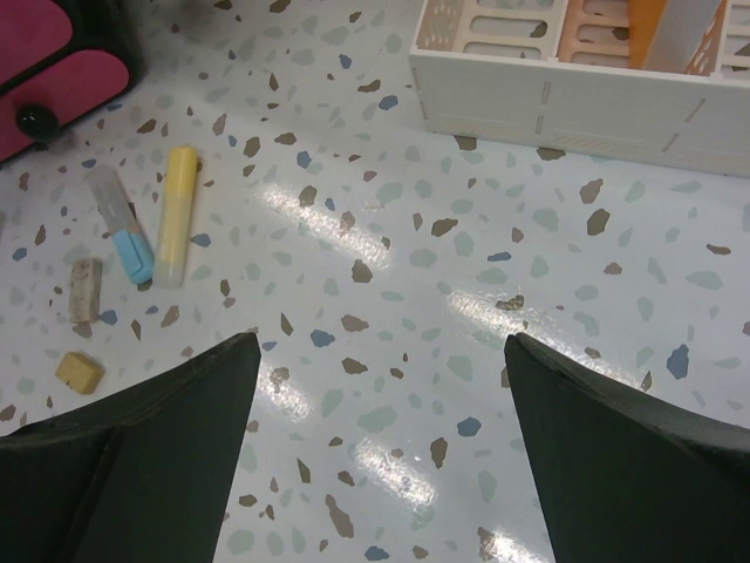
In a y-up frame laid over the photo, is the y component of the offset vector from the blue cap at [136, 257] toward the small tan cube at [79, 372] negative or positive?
Negative
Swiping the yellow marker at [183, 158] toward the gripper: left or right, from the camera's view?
Right
